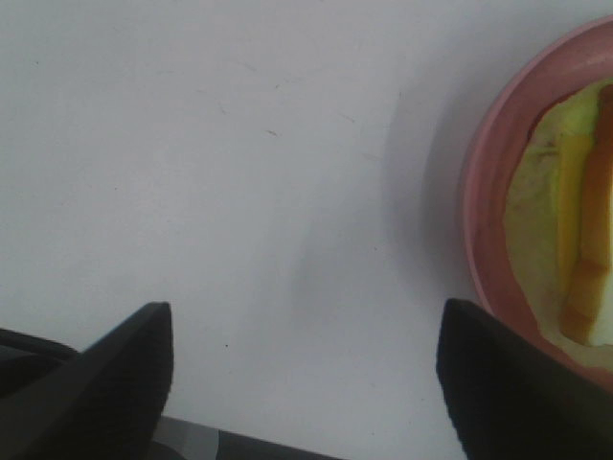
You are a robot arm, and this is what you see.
[request] Which is further into the scene, the salmon-pink plate @ (488, 191) or the spot at pixel (574, 412)?
A) the salmon-pink plate @ (488, 191) B) the spot at pixel (574, 412)
[reply] A
[request] Depth estimate for the spot at pixel (292, 213), please.
A) 0.123 m B) 0.266 m
[reply] B
[request] Tell me how far into the scene the spot at pixel (525, 101) sits, measured from the camera.
A) 0.143 m B) 0.258 m
[reply] B
[request] What's the range from the camera to the sandwich @ (560, 239)?
A) 0.483 m B) 0.238 m C) 0.981 m D) 1.993 m
[reply] B
[request] Find the depth of the spot at pixel (503, 282).
A) 0.263 m B) 0.460 m
[reply] A
[request] I need the actual distance from the salmon-pink plate @ (488, 191) to the sandwich @ (560, 239), not the on-screen one.
A) 0.088 m B) 0.181 m C) 0.043 m D) 0.370 m
[reply] C
